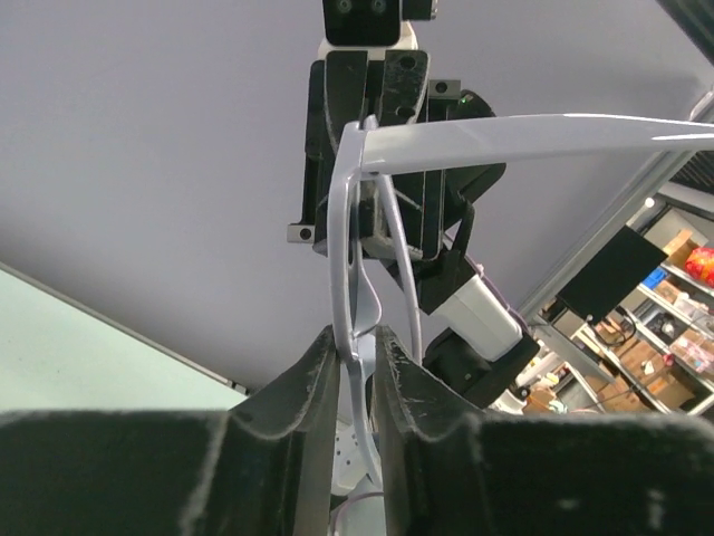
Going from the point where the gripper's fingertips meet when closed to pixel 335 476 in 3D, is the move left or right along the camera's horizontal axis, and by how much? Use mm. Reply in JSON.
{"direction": "left", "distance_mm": 31}

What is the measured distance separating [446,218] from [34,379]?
1.977 ft

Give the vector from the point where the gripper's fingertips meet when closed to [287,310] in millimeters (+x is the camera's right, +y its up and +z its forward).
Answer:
(-139, -58, 688)

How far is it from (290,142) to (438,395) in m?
0.680

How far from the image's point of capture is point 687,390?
3158mm

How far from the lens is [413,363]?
104 mm

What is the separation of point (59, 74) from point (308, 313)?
1.814ft

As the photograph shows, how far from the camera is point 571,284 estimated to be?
951mm

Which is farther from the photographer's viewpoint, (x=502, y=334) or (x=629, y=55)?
(x=629, y=55)

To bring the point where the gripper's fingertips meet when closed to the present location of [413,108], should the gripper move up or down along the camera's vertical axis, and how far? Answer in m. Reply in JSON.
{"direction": "up", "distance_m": 0.095}

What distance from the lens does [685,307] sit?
132.08 inches

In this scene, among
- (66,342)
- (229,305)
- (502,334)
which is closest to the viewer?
(502,334)

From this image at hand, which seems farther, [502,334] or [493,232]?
[493,232]

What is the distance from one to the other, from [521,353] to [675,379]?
3598 mm

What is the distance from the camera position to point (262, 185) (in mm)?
737

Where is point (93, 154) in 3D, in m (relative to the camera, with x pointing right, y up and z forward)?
(-0.438, 0.191, 0.706)

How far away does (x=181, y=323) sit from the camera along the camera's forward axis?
0.832 m

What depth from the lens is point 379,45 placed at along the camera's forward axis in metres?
0.245

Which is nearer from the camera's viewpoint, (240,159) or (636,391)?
(240,159)

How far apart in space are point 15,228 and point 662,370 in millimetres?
3972

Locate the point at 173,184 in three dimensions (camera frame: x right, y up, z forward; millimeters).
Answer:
(-316, 146, 731)

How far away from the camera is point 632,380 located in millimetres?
3430

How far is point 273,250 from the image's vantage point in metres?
0.785

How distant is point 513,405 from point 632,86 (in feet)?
3.407

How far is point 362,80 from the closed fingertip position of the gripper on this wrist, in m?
0.127

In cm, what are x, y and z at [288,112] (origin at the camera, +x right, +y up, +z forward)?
(-11.5, 25.3, 69.1)

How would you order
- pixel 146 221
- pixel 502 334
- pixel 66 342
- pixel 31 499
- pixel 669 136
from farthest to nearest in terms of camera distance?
pixel 146 221
pixel 66 342
pixel 502 334
pixel 669 136
pixel 31 499
